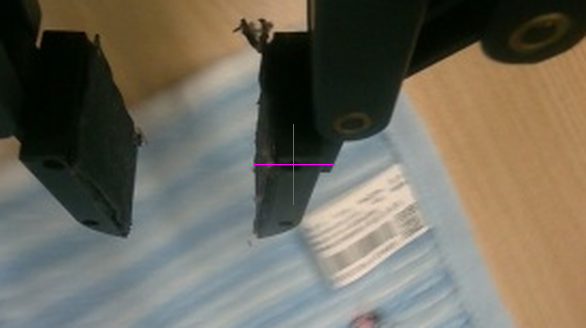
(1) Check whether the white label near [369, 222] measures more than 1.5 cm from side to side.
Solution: yes
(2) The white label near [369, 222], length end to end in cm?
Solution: about 4.0 cm
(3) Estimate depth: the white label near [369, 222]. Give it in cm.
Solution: about 16.1 cm
